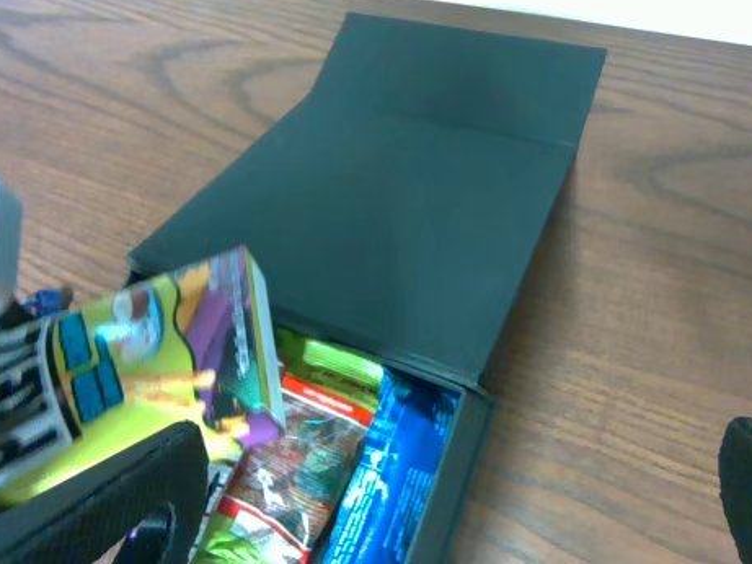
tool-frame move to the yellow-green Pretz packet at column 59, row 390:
left 5 inches, down 2 inches, forward 3 inches
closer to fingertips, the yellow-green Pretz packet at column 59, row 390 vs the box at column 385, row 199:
the yellow-green Pretz packet
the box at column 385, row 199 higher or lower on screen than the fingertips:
higher
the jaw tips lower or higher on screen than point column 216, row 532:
higher
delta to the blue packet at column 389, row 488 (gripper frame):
left 1 inch, down 5 inches, forward 5 inches
